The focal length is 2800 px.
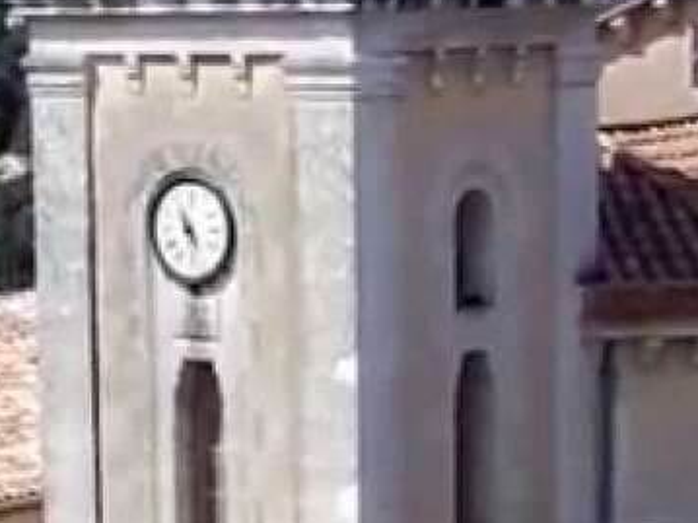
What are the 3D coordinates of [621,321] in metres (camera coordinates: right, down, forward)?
(2.09, 0.47, 21.81)

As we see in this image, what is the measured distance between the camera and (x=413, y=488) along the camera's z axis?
810 inches

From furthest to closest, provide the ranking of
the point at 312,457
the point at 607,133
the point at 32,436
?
the point at 32,436 → the point at 607,133 → the point at 312,457

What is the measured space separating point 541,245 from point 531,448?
5.11ft

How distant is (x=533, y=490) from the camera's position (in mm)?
21676

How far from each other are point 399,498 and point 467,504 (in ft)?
3.87

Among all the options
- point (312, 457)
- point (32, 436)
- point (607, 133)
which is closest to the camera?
point (312, 457)

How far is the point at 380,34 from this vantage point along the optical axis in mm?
19885

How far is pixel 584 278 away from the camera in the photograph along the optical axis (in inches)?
859

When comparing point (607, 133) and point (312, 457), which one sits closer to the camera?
point (312, 457)

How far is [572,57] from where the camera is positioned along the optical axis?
71.1 ft

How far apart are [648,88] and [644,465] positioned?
470 cm

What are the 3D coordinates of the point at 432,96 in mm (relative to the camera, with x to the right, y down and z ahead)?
(604, -1203, 20544)

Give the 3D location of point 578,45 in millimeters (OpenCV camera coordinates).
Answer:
(1753, -1653, 21750)

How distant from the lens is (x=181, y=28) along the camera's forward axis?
2068 centimetres

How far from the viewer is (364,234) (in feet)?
65.7

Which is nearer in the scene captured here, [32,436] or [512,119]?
[512,119]

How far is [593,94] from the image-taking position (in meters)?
21.9

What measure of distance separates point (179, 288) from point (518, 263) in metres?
2.59

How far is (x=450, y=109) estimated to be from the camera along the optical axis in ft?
68.0

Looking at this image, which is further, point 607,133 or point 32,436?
point 32,436

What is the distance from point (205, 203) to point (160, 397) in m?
1.57

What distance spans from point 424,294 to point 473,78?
5.45 ft
